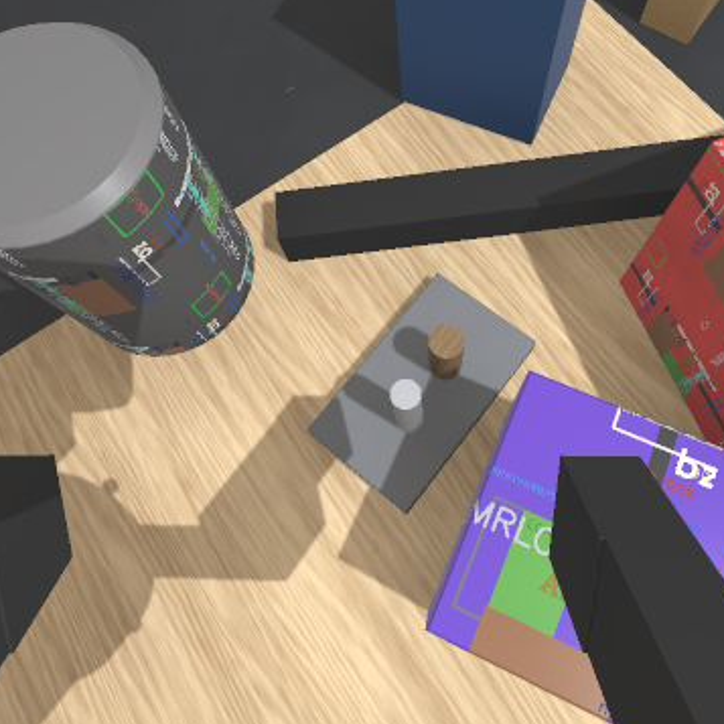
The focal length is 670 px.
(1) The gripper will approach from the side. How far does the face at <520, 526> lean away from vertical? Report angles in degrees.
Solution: 90 deg.
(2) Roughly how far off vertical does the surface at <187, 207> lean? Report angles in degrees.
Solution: 0 deg.
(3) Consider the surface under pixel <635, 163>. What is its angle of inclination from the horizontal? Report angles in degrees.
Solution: 0 deg.
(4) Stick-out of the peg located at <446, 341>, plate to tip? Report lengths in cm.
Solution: 3 cm.
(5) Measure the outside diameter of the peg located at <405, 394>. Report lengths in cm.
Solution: 1 cm.
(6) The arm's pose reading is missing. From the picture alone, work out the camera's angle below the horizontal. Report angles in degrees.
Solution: 73 deg.
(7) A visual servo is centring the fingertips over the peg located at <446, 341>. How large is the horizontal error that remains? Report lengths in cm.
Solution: 7 cm.
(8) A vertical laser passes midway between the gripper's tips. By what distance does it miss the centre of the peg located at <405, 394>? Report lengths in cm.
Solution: 4 cm.
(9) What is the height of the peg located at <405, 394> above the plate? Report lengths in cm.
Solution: 4 cm.
